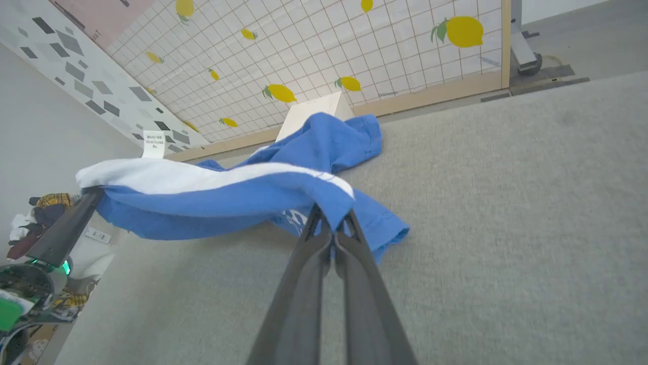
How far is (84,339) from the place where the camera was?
36.7 cm

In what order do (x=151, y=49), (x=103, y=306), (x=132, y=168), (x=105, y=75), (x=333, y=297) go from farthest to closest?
(x=105, y=75) → (x=151, y=49) → (x=103, y=306) → (x=132, y=168) → (x=333, y=297)

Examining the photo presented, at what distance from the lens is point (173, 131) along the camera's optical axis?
1253 mm

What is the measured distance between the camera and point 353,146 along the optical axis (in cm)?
30.4

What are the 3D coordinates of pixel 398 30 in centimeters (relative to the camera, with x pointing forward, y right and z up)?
(63.8, 19.2, 39.1)

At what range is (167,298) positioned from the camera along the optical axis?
1.029 feet

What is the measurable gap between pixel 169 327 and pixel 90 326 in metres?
0.227

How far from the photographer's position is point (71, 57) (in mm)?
960

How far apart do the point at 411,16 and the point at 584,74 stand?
1.534 ft

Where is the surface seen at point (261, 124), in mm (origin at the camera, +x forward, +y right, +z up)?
(1067, -267, 243)

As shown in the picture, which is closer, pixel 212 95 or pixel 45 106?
pixel 212 95

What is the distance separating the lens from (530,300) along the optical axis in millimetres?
149

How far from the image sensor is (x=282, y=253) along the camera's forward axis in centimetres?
26.4

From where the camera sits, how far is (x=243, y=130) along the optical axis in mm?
1125

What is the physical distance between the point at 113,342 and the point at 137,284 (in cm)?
7.7

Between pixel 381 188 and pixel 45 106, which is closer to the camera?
pixel 381 188

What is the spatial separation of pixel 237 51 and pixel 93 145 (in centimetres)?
150.0

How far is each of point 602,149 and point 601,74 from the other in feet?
2.195

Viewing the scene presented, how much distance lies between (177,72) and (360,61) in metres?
0.680

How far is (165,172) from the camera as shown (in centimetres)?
21.8

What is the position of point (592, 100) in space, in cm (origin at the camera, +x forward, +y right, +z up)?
(21.2, 23.8, 7.3)

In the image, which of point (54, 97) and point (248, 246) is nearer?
point (248, 246)

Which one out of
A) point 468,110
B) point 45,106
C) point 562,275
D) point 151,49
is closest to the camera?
point 562,275
